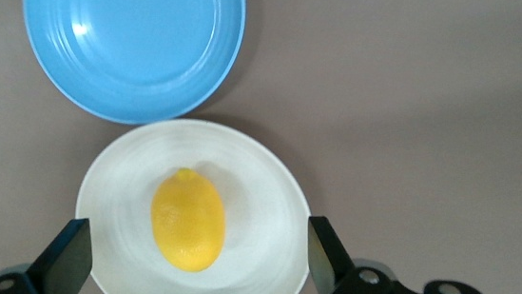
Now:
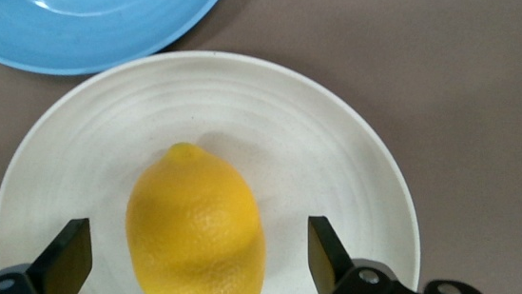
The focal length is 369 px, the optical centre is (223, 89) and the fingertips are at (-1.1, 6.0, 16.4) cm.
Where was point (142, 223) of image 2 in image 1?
[158, 209]
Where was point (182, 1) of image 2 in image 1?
[193, 87]
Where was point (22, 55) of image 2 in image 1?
[102, 110]
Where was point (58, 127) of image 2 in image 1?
[116, 152]
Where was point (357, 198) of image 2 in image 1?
[284, 209]
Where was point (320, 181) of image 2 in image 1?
[264, 196]
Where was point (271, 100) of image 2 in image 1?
[240, 148]
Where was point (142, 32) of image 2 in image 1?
[169, 102]
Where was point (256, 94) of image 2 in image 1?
[231, 144]
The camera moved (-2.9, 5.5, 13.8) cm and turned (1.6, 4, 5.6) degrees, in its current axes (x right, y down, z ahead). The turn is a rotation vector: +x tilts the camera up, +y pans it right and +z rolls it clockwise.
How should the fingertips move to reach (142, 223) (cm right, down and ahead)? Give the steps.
Match in image 1: (158, 209)
Lens distortion: small
With the camera's turn undone = (158, 209) rotated by (-1.6, -4, -5.6) degrees = (143, 229)
Shift in y = 229 - 223 = 6 px, too small to triangulate
Depth by eye ≈ 16.0 cm
Right of the camera = (x - centre x) * depth / focal length = (142 - 223) * 16.0 / 369 = -3.5 cm
Down from the camera = (y - centre y) * depth / focal length = (223 - 89) * 16.0 / 369 = 5.8 cm
From the fingertips = (right, down, depth) - fingertips = (-3.5, 5.8, 16.0) - (-1.1, 6.0, 16.4) = (-2.4, -0.2, -0.4) cm
Between the fingers? maybe
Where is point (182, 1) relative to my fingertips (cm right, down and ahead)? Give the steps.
Match in image 1: (193, 87)
Lens distortion: small
With the camera's turn undone = (193, 87) rotated by (-1.6, -4, -5.6) degrees = (167, 102)
Shift in y = 102 - 1 = 101 px
Pixels from centre = 102 - 89 = 13 px
Depth = (focal length * move down - pixels from centre * move ahead) / shift = (369 * 5.5 - 13 * 13.8) / 101 = (2029.5 - 179.4) / 101 = 1850.1 / 101 = 18.3 cm
Right of the camera = (x - centre x) * depth / focal length = (182 - 223) * 18.3 / 369 = -2.0 cm
Down from the camera = (y - centre y) * depth / focal length = (1 - 89) * 18.3 / 369 = -4.4 cm
From the fingertips = (right, down, depth) - fingertips = (-2.0, -4.4, 18.3) - (-1.1, 6.0, 16.4) = (-0.9, -10.4, 1.9) cm
Between the fingers? no
